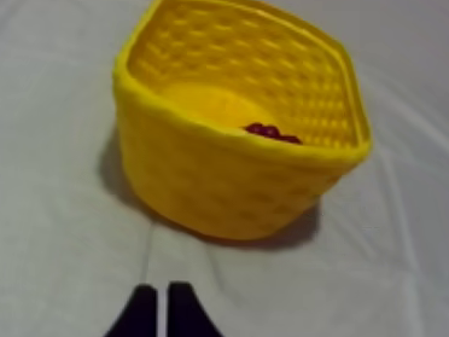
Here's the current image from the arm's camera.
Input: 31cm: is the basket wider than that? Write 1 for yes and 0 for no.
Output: 0
